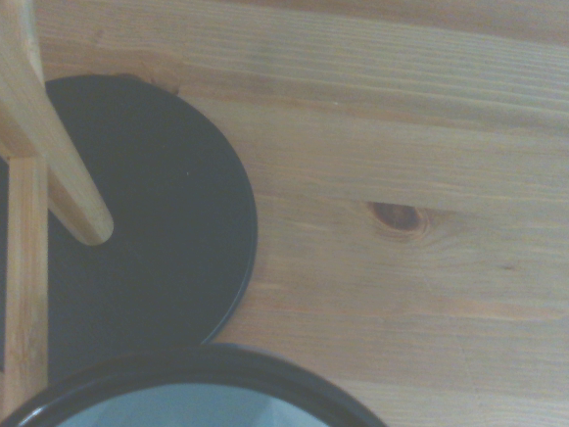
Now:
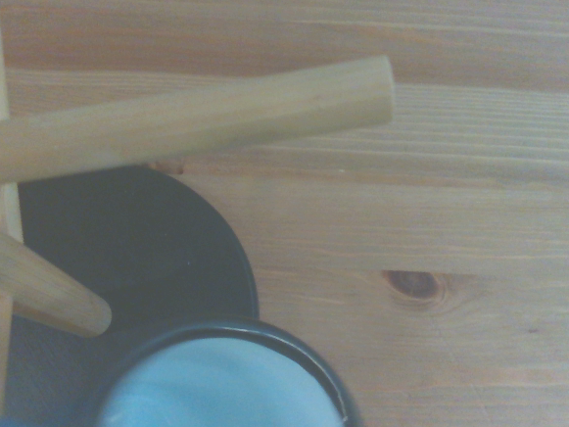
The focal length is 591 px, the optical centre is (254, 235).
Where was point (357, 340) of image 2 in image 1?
[339, 266]
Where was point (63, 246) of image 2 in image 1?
hidden
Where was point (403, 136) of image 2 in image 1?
[397, 74]
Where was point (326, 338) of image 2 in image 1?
[309, 262]
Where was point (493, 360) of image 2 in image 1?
[467, 293]
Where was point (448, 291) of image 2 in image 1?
[429, 225]
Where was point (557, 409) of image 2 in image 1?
[526, 343]
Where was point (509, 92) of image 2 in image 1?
[502, 40]
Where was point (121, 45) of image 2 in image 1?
out of view
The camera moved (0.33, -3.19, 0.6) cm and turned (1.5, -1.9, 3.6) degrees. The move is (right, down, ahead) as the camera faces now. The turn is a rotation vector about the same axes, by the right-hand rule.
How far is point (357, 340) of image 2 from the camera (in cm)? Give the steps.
In image 1: (339, 266)
Lens distortion: small
With the camera's turn undone = (339, 266) rotated by (-1.5, 1.9, -3.6) degrees = (362, 276)
Parallax in y = 276 - 340 = -64 px
Pixels from centre = 276 - 235 = 41 px
Depth = (focal length · move down - pixels from centre · move ahead) / parallax = (591 · (-3.19) - 41 · 0.6) / (-64) = (-1885.29 - 24.6) / (-64) = -1909.89 / (-64) = 29.8 cm
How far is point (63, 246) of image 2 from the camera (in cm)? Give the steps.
In image 1: hidden, so can't triangulate
Depth ≈ 29.4 cm
